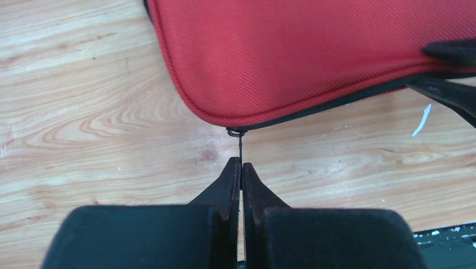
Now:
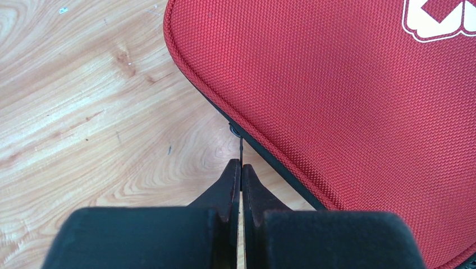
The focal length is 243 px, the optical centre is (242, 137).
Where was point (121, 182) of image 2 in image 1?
[120, 109]
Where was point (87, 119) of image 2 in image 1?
[98, 37]
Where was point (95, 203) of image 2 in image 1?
[88, 125]
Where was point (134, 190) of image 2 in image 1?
[132, 120]
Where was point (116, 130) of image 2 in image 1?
[126, 56]
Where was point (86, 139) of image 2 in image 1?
[93, 58]
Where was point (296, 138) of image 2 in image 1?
[314, 75]
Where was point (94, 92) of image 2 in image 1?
[111, 11]
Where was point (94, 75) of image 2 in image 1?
out of view
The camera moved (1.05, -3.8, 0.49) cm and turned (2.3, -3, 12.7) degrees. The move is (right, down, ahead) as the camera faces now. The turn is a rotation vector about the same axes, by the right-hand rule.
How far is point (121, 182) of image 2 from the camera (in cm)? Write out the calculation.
In image 1: (120, 109)
Lens distortion: small
With the camera's turn undone = (120, 109) rotated by (-2.3, 3, -12.7) degrees = (134, 145)
Disparity in y = 145 - 182 = -37 px
Pixels from centre = 145 - 137 = 8 px
Depth = (focal length × move down - pixels from centre × move ahead) / disparity = (243 × (-3.8) - 8 × 0.49) / (-37) = (-923.4 - 3.92) / (-37) = -927.32 / (-37) = 25.1 cm
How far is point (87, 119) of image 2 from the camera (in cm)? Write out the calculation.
In image 1: (98, 37)
Lens distortion: small
With the camera's turn undone = (98, 37) rotated by (-2.3, 3, -12.7) degrees = (100, 82)
Disparity in y = 82 - 119 = -37 px
Pixels from centre = 82 - 137 = -55 px
Depth = (focal length × move down - pixels from centre × move ahead) / disparity = (243 × (-3.8) - (-55) × 0.49) / (-37) = (-923.4 - (-26.95)) / (-37) = -896.45 / (-37) = 24.2 cm
